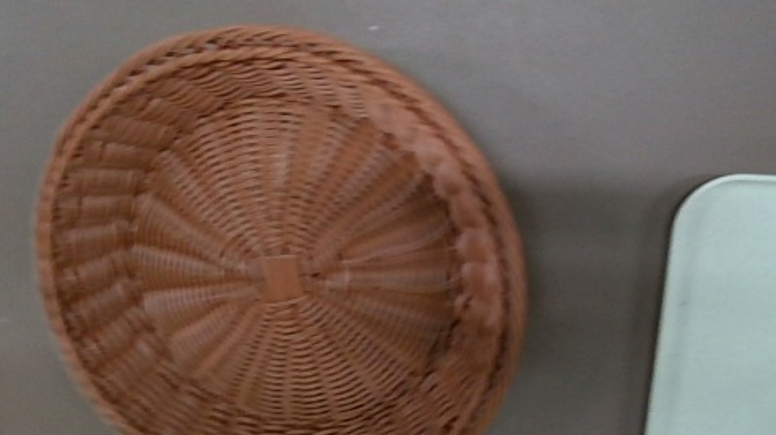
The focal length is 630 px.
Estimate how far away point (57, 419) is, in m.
0.474
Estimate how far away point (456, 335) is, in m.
0.385
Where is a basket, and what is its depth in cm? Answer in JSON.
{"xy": [281, 276], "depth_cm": 39.8}
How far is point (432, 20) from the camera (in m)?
0.358
